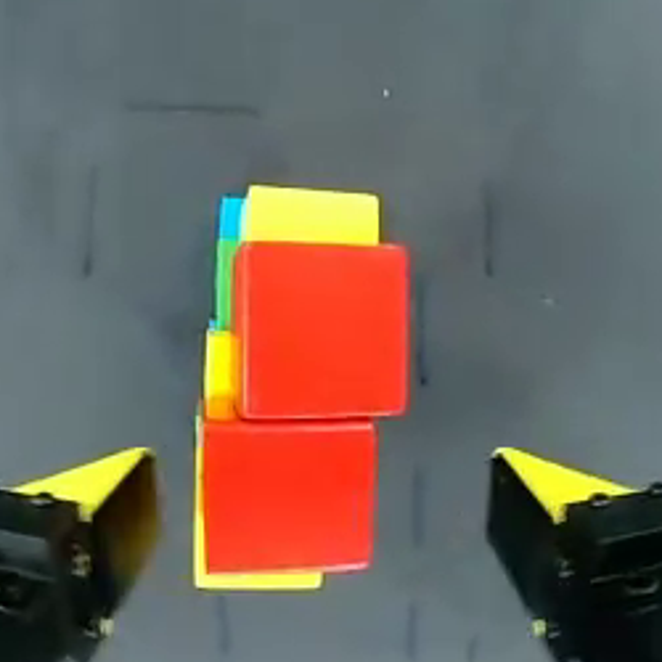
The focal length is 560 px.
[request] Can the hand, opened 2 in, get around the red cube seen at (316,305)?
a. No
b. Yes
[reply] b.
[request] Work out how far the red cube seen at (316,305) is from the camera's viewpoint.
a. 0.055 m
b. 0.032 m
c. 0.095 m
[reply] c.
